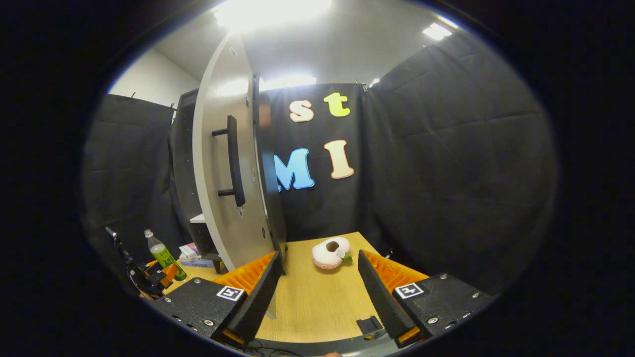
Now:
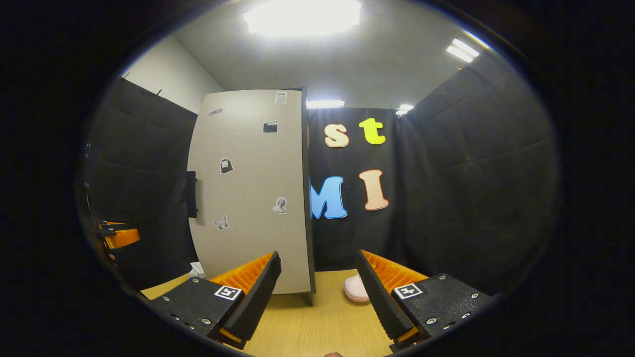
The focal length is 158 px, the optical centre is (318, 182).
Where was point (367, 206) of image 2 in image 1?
[333, 175]
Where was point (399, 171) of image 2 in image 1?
[364, 140]
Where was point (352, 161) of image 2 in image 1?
[317, 133]
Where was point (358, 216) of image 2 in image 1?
[325, 185]
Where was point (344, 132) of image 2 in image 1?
[309, 107]
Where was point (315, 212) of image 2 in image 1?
[284, 184]
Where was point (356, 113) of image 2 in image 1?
[321, 89]
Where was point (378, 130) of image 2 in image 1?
[342, 103]
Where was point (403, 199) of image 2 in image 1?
[368, 166]
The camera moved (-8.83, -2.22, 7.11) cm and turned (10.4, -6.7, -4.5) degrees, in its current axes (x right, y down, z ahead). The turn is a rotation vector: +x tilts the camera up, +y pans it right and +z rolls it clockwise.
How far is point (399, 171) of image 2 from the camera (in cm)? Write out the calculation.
Match in image 1: (364, 140)
Lens distortion: too large to triangulate
Estimated depth ≈ 96.9 cm
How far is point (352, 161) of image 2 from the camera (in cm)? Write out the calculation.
Match in image 1: (317, 133)
Lens distortion: too large to triangulate
Estimated depth ≈ 102.0 cm
